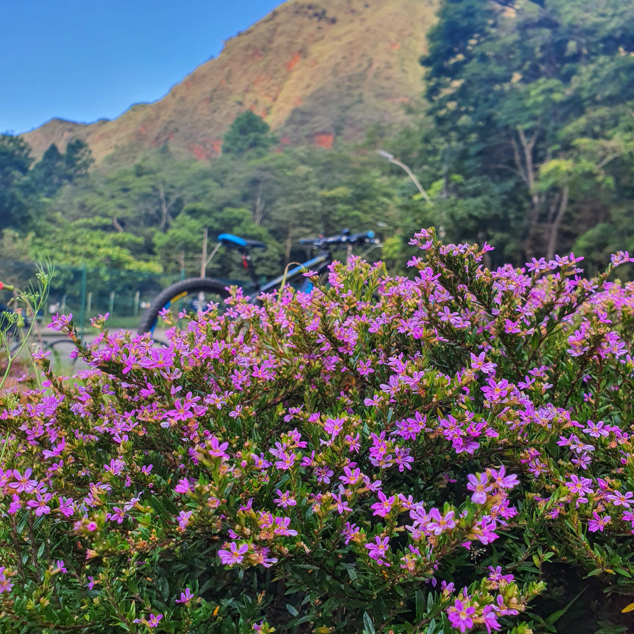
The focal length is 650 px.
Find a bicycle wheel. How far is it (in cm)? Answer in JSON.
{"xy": [184, 296], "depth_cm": 356.9}
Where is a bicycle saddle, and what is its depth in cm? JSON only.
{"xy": [239, 242], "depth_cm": 394.1}
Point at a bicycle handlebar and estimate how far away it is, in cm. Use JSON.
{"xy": [342, 239], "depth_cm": 362.0}
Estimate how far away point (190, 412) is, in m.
1.652
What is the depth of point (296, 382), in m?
1.770
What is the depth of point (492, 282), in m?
1.763
